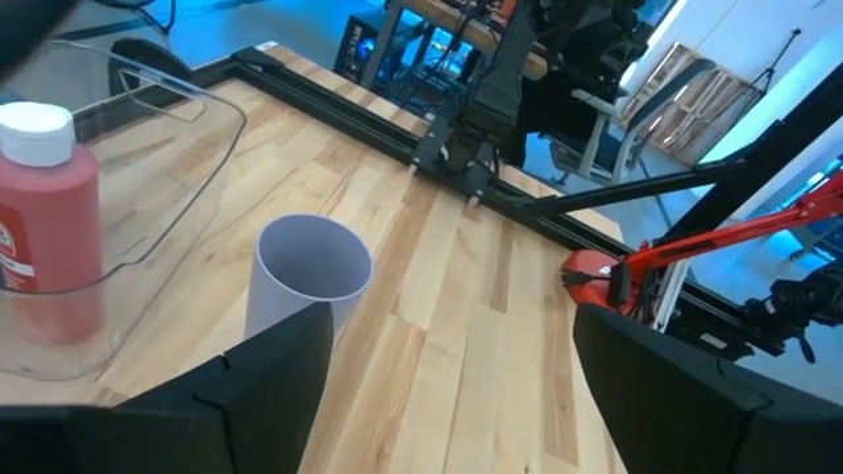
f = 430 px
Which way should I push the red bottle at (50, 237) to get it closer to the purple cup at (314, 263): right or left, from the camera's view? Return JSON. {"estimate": "right"}
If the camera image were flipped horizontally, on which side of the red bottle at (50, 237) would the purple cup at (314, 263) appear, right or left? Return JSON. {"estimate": "left"}
